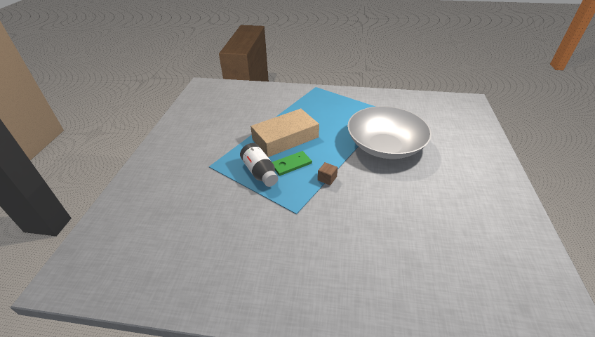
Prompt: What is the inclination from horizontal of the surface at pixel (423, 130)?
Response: 61 deg

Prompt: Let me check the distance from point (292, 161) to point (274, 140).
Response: 6.3 cm

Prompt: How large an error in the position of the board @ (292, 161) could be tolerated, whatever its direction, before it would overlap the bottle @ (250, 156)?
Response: 1.1 cm

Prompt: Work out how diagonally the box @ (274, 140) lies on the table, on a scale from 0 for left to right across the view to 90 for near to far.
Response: 32 deg

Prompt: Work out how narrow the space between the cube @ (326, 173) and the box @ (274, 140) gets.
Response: 11.0 cm

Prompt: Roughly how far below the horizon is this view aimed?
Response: 42 deg

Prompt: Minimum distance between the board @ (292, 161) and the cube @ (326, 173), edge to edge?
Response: 3.9 cm

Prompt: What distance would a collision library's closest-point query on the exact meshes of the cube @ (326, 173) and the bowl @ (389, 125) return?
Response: 7.6 cm

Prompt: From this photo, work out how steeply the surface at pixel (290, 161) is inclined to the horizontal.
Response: 0 deg

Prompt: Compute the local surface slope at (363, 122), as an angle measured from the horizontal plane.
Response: 47 deg

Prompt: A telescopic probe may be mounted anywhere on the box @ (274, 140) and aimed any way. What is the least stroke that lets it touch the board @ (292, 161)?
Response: 2.7 cm

